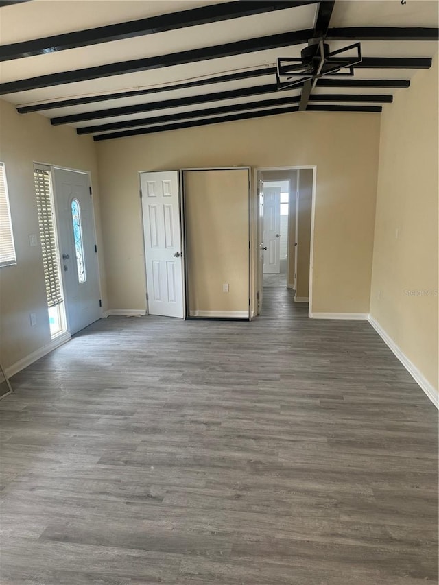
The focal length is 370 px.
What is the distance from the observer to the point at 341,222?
506 cm

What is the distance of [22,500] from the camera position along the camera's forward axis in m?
2.08

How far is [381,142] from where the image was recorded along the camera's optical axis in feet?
15.5

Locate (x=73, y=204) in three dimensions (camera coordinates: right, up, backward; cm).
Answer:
(-193, 117, -483)

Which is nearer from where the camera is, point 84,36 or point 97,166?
point 84,36

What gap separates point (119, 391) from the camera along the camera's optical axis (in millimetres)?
3307

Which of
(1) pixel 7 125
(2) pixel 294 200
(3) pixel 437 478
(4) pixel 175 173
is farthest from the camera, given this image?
(2) pixel 294 200

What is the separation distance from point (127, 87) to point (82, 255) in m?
2.33

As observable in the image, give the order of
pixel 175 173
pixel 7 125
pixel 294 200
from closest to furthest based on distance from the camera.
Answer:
pixel 7 125
pixel 175 173
pixel 294 200

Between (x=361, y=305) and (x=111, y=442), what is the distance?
396cm

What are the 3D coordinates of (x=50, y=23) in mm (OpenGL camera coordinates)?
(-1075, 1710, -2324)

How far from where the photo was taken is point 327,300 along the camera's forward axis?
5.30m

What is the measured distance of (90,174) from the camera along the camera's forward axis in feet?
17.0

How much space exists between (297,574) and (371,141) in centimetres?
484

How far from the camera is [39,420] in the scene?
2881mm

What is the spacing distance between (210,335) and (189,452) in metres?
2.39

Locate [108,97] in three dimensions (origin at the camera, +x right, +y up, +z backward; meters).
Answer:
(-1.11, 1.95, -3.65)

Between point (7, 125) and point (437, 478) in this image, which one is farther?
point (7, 125)

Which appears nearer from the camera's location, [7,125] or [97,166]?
[7,125]

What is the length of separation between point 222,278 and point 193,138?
2009mm

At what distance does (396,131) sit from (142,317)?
4131mm

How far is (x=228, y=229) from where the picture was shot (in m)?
5.25

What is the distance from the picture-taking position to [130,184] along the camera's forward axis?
17.6 ft
